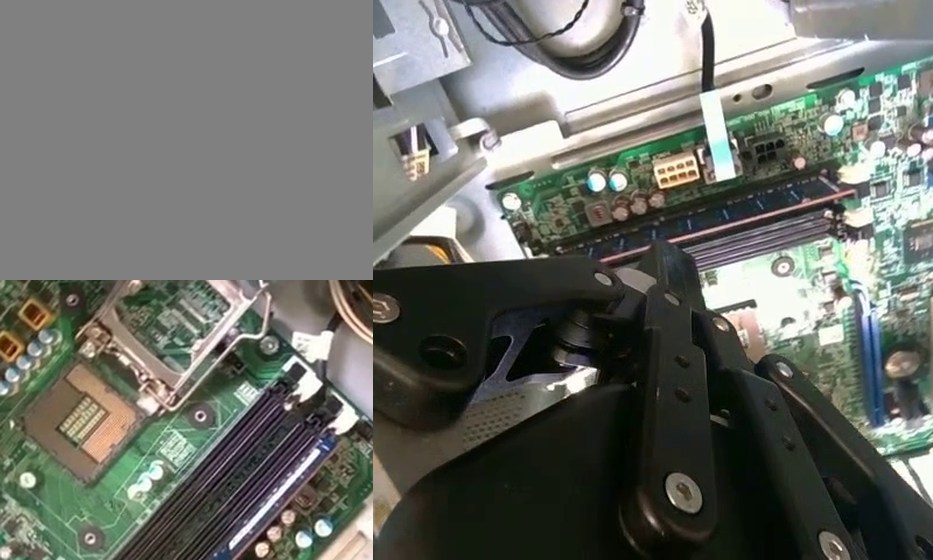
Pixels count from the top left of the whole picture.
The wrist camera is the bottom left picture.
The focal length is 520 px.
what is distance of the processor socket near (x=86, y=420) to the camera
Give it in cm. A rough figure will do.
23 cm
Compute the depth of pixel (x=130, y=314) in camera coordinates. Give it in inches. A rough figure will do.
9 in
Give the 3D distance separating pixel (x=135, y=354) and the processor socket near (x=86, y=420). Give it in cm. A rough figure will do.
4 cm
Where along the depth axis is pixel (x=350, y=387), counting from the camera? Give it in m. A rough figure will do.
0.23 m
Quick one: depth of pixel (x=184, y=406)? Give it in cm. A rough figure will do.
23 cm
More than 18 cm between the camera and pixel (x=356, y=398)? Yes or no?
yes
